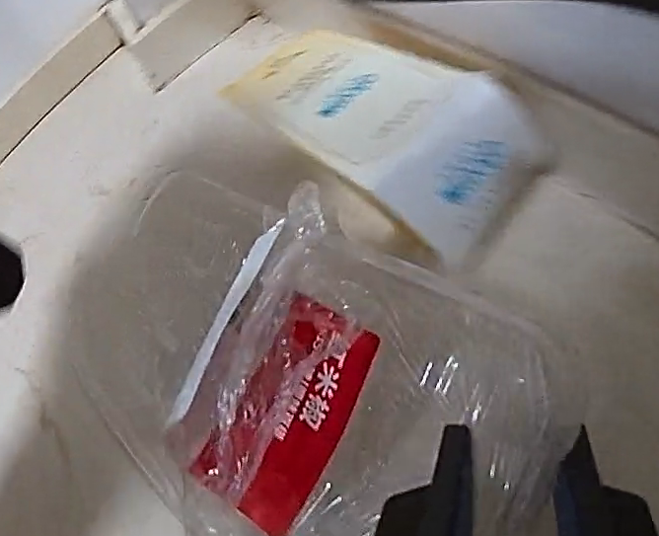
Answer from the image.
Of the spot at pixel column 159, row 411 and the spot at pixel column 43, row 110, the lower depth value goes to the spot at pixel column 159, row 411.
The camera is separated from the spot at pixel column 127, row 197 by 33.2 cm.
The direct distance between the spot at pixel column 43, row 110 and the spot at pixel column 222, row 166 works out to 31.0 cm.
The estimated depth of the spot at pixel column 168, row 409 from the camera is 22.1 cm.
